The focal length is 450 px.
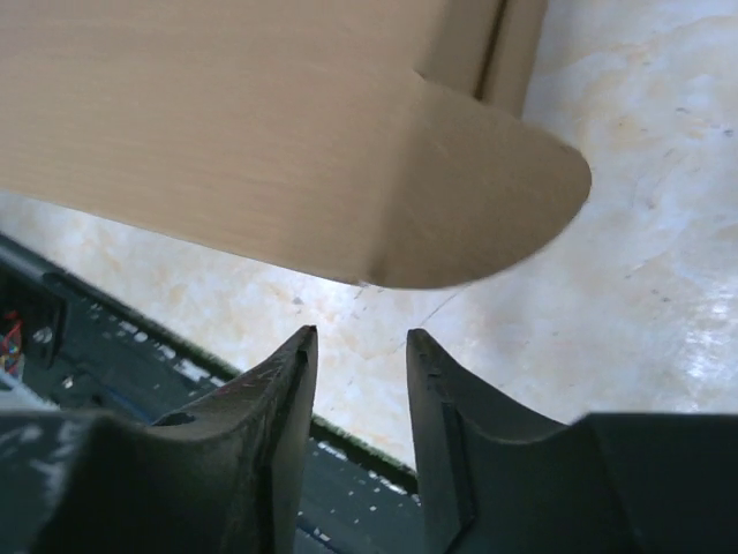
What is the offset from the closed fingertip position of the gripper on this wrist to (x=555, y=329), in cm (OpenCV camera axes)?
(9.7, 0.4, 7.8)

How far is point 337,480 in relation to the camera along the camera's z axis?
28.6cm

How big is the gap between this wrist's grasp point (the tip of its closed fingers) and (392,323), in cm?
11.9

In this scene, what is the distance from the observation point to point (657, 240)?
0.205m

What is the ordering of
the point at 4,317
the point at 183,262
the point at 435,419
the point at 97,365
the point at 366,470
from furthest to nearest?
the point at 4,317
the point at 97,365
the point at 183,262
the point at 366,470
the point at 435,419

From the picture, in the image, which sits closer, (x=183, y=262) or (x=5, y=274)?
(x=183, y=262)

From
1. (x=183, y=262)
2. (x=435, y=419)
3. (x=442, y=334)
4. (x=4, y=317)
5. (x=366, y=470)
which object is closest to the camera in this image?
(x=435, y=419)

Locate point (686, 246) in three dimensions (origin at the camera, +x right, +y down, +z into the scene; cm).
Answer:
(14.3, -1.5, 20.0)

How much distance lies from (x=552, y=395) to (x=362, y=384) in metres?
0.109

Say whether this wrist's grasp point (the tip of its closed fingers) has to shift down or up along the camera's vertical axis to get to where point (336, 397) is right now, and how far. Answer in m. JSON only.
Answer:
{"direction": "down", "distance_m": 0.054}

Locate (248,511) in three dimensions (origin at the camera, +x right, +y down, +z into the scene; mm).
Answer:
(-17, 32, 63)

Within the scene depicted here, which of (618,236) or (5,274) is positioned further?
(5,274)

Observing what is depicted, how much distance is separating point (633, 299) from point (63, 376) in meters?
0.448

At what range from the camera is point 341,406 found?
11.21 inches

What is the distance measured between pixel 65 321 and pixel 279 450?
41.4 centimetres

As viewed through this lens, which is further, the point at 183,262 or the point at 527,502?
the point at 183,262

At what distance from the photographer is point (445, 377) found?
0.100 m

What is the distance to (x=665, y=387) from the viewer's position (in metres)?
0.206

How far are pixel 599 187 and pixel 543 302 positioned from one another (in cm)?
6.1

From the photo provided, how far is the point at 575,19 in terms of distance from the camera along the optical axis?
216mm

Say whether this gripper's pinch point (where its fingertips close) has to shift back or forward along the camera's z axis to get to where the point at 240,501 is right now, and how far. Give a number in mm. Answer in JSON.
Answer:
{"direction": "back", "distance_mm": 91}

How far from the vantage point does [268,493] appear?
0.070 m

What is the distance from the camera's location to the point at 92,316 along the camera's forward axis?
1.279ft

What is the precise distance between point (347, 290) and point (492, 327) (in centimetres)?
9.0

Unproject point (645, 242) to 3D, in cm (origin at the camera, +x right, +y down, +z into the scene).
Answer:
(12.8, -1.7, 20.8)

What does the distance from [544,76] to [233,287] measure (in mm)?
233

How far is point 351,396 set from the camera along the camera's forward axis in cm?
28.1
